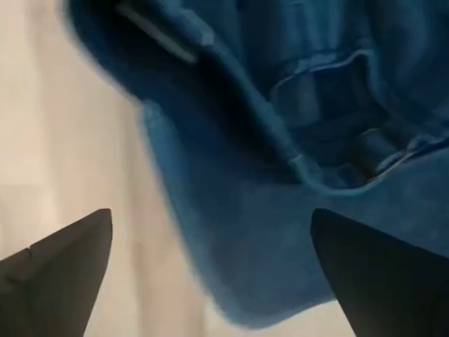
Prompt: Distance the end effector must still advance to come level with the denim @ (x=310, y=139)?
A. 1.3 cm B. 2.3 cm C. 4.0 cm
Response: C

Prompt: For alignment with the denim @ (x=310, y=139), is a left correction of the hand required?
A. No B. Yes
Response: A

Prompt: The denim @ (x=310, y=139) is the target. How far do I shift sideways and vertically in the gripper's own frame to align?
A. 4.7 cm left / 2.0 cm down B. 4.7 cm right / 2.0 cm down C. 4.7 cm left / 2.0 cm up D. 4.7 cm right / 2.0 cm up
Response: D

